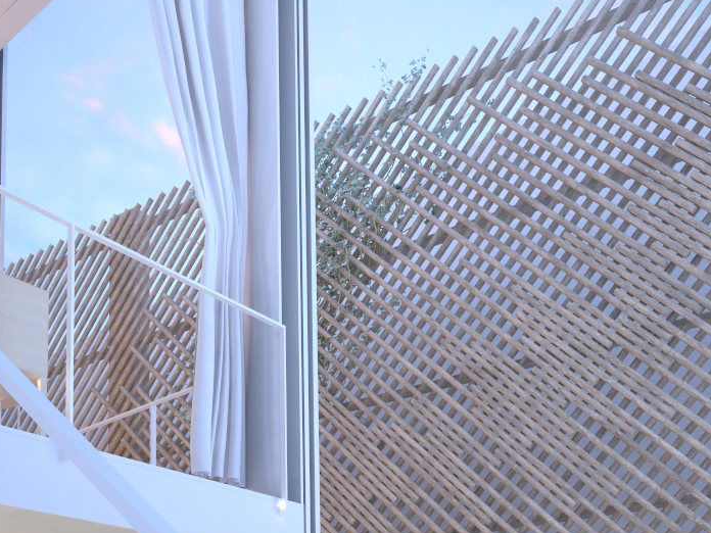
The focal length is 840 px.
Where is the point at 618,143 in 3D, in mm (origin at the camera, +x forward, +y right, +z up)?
(4322, 1191, 513)

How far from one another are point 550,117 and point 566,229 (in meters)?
0.59

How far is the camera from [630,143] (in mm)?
4359

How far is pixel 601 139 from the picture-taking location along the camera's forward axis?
447 cm

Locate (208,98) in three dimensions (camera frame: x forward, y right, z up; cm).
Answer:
(283, -41, 43)

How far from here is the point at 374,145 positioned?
5247 millimetres

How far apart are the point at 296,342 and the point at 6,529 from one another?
1015mm

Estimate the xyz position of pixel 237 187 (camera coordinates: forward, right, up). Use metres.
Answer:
(2.83, -0.34, 0.21)

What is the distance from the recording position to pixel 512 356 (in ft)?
13.9

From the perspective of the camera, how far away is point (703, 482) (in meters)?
4.50

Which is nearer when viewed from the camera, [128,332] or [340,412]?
[340,412]

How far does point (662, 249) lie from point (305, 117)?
5.88ft

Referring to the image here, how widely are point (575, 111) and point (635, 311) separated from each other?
7.88ft

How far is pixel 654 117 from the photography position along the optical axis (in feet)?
14.0

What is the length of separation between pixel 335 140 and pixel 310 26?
7.24 ft

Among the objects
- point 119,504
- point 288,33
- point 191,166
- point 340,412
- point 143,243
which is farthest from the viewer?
point 143,243

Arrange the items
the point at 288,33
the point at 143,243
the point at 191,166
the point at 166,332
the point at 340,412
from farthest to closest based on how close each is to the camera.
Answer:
the point at 143,243 → the point at 166,332 → the point at 340,412 → the point at 288,33 → the point at 191,166

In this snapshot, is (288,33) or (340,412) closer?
(288,33)

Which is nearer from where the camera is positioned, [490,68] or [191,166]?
[191,166]

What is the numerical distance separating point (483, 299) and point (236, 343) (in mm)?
2083

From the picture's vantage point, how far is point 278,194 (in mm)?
2764

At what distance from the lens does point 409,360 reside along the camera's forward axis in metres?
4.57

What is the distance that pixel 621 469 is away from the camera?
4.84 metres
